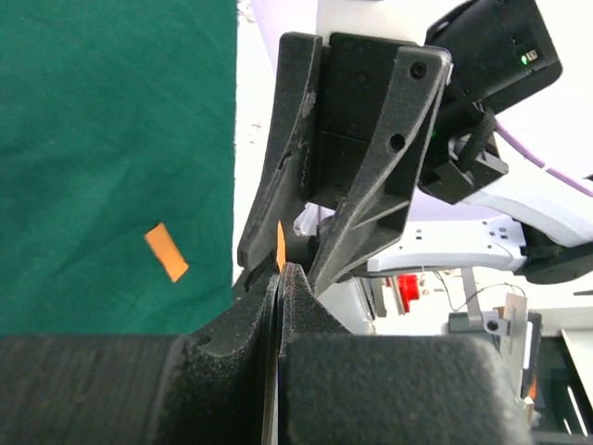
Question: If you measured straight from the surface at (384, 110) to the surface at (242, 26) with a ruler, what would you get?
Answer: 50.2 cm.

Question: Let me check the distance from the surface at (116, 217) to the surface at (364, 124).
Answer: 22.0 cm.

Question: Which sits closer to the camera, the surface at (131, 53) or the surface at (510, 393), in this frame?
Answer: The surface at (510, 393).

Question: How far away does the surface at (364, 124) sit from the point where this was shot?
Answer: 19.9 cm.

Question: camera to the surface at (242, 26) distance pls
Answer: 57.5 cm.

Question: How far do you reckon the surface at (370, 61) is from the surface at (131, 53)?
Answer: 26.9 cm.

